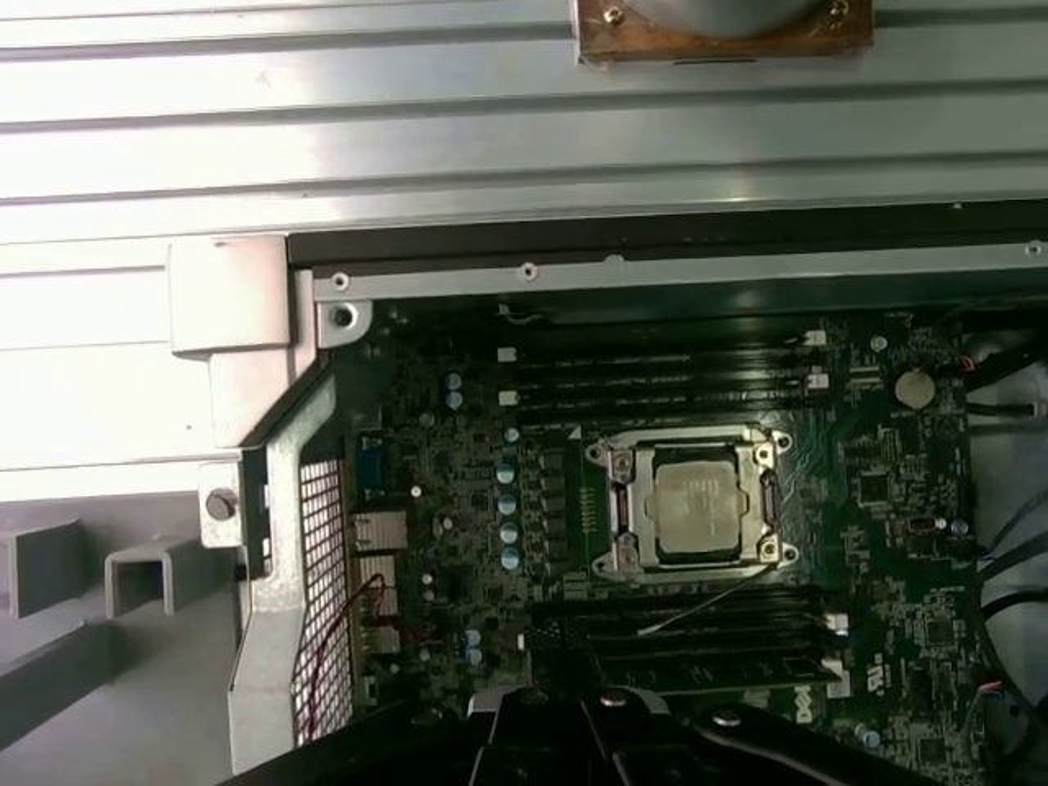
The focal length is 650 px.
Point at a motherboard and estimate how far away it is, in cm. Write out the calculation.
Position in the image: (704, 514)
Endpoints: (352, 555), (973, 547)
Span in the image = √((973 - 352)² + (555 - 547)²) = 621 px
Real span ≈ 30.4 cm
Distance from the camera = focal length · real span / span in the image = 650 · 30.4 / 621 = 31.8 cm
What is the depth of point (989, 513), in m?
0.337
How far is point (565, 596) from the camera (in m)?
0.318
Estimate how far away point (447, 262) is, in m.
0.171
